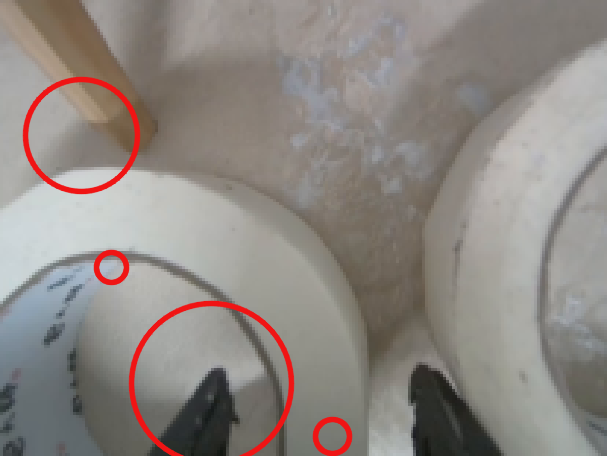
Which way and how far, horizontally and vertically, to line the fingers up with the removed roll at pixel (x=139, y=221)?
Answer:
left 4.3 centimetres and up 4.0 centimetres
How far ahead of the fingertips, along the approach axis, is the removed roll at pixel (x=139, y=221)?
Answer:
~1.2 centimetres
